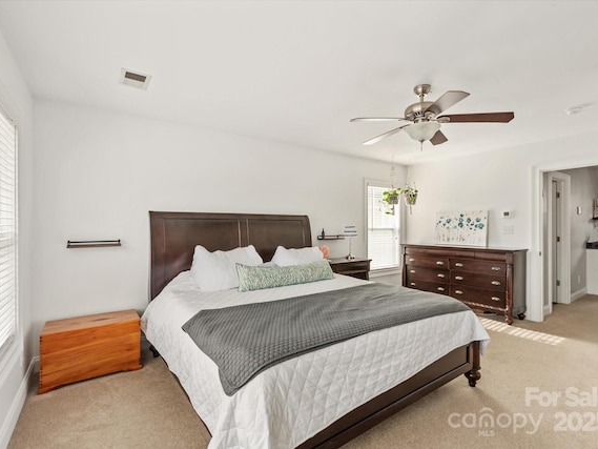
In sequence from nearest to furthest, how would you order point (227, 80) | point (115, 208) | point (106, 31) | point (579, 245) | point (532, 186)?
point (106, 31) → point (227, 80) → point (115, 208) → point (532, 186) → point (579, 245)

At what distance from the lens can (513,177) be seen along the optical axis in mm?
4610

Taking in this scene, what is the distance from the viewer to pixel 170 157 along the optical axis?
3.52 m

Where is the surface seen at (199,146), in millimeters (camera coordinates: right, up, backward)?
(-1158, 902, -3707)

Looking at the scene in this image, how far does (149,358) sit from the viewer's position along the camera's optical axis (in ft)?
10.4

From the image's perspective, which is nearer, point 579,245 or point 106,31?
point 106,31

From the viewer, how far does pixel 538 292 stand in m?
4.39

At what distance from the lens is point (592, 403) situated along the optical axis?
2410mm

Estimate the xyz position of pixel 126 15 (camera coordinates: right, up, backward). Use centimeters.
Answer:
(-95, 116, -177)

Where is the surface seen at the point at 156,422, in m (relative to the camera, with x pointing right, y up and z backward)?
(-0.97, -1.34, -2.18)

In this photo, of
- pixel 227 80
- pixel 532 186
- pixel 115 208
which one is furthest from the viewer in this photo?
pixel 532 186

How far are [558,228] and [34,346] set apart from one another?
23.6 feet

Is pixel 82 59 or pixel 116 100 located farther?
pixel 116 100

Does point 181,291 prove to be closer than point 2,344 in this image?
No

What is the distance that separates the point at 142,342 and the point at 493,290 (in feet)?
14.6

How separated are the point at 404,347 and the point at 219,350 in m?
1.18

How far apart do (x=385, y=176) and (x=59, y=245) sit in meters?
4.74

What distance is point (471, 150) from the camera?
4.90m

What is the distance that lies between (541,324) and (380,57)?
4149 mm

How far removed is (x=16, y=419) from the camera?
214 cm

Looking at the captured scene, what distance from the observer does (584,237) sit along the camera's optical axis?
5973 mm

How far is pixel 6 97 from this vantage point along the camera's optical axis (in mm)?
1990

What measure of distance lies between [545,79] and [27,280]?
14.6 ft
